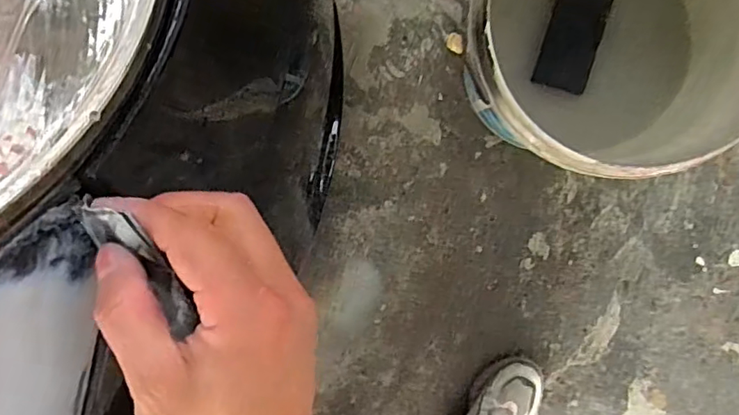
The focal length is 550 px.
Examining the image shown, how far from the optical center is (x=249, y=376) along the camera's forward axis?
0.638 ft

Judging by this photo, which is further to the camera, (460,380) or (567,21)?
(460,380)

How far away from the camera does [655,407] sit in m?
0.921

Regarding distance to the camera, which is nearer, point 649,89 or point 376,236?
point 649,89

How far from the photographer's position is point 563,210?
2.900 feet

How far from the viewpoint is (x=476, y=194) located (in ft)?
2.941

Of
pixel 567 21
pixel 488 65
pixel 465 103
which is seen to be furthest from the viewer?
pixel 465 103

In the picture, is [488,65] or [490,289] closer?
[488,65]

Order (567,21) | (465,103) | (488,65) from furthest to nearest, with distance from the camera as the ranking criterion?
(465,103) → (567,21) → (488,65)

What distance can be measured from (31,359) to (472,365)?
0.807 m

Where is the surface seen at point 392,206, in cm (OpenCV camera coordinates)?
(3.8, -0.2, 91.2)

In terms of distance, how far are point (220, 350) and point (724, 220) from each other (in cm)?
91.2

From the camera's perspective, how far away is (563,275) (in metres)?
0.902

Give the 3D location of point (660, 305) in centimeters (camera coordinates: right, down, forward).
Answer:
(47.3, 16.0, 89.9)

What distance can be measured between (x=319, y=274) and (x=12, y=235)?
750 mm

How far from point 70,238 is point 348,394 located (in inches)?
31.68

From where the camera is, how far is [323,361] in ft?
3.130

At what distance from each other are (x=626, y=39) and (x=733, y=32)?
12.6cm

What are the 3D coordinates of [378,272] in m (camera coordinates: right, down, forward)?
(0.015, 0.109, 0.928)

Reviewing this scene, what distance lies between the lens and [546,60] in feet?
2.315

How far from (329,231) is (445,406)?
36.0 cm

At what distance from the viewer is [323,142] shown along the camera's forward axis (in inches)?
24.50

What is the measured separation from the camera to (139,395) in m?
0.201
